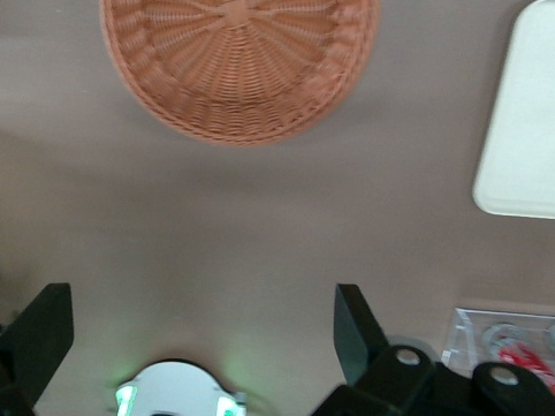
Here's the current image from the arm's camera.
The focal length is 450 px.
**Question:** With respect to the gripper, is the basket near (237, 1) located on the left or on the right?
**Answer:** right

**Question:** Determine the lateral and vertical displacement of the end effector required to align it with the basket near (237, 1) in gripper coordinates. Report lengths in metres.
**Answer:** 0.011 m right, 0.158 m up

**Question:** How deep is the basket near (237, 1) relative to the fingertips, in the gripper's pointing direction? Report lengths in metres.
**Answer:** 0.373 m

